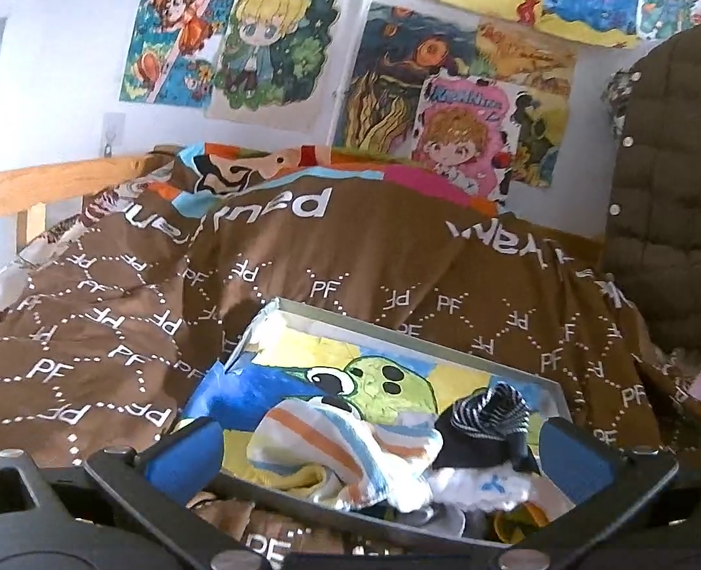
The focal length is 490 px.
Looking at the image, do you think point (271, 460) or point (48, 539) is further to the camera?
point (271, 460)

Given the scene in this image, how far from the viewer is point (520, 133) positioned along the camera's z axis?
1.061m

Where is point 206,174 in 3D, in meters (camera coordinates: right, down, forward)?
(-0.281, -0.214, 0.908)

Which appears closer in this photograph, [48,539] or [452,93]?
[48,539]

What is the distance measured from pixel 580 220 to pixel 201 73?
0.984 metres

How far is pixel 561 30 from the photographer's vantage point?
97.9 centimetres

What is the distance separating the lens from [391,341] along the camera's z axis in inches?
21.81

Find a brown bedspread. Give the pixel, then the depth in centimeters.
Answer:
[82,350], 37.4 centimeters

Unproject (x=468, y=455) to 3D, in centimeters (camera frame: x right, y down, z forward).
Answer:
(9.2, 13.3, 35.9)

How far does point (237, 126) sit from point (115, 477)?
1.097 meters

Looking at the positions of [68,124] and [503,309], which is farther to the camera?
[68,124]

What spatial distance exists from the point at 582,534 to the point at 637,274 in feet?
2.756

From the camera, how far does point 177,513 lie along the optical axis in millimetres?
70

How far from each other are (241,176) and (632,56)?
99.5cm

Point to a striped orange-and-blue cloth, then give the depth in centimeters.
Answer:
(337, 442), 34.8 centimeters

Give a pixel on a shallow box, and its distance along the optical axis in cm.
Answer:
(429, 341), 57.9 cm

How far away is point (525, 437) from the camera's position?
35.6 cm

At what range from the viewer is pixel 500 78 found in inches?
40.63

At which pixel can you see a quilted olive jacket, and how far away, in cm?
(697, 180), 68.1 cm

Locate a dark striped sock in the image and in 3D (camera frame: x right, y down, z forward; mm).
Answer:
[491, 419], at (115, 111, 382)

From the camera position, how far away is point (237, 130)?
3.541 feet

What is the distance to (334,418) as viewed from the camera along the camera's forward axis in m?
0.359
